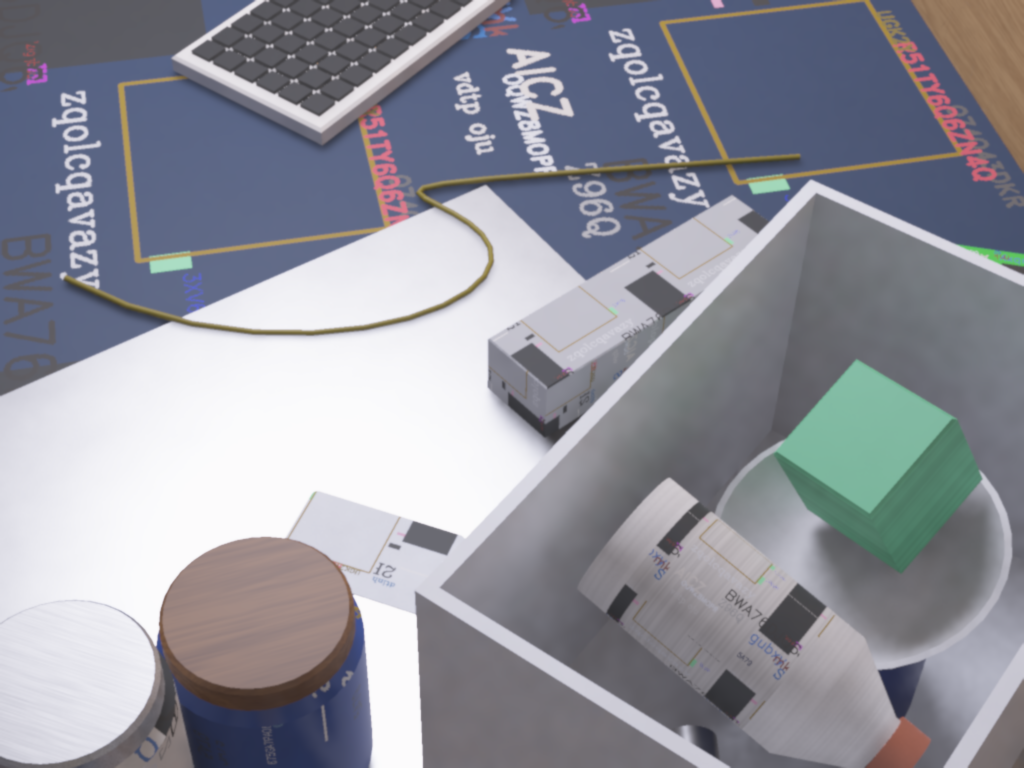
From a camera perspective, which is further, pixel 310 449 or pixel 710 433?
pixel 310 449

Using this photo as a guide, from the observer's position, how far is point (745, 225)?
0.983m

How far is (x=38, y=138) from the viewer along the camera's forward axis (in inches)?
43.01

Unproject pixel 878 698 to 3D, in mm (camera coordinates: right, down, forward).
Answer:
(140, 120, 653)

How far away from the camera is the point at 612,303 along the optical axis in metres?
0.937

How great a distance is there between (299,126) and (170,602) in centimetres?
46.0

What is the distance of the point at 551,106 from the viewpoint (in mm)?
1123

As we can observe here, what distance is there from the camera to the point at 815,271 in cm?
83.4

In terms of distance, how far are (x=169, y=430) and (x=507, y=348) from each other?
187mm

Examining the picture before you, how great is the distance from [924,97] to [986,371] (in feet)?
1.256

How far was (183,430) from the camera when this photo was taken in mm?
921

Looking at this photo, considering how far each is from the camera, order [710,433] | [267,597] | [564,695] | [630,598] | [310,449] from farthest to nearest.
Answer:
1. [310,449]
2. [710,433]
3. [267,597]
4. [630,598]
5. [564,695]

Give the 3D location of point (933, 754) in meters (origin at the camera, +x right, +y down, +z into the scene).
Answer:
(0.194, 0.171, 0.788)

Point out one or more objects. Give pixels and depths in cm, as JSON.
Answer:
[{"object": "jar", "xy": [268, 658], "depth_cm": 69.0}, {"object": "card", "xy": [374, 547], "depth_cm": 86.8}]

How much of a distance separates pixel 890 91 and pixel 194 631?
0.655 meters

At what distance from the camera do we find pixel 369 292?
997 millimetres

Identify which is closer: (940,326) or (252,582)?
(252,582)

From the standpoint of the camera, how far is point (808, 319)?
85.6 centimetres
